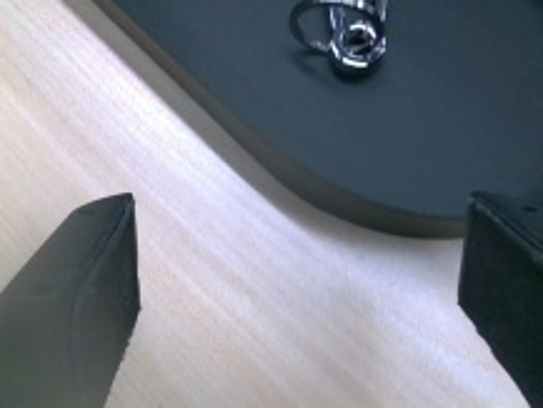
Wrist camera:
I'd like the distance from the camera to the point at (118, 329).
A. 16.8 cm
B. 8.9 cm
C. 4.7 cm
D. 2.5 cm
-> B
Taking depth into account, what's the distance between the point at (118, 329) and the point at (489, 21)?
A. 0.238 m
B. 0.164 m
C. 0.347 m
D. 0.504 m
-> B
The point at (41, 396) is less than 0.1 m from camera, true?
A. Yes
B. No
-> A
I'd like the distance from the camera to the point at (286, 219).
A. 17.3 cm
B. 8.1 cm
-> A
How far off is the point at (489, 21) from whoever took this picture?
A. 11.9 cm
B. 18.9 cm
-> B
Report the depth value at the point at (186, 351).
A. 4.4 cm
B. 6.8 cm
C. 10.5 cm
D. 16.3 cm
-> D
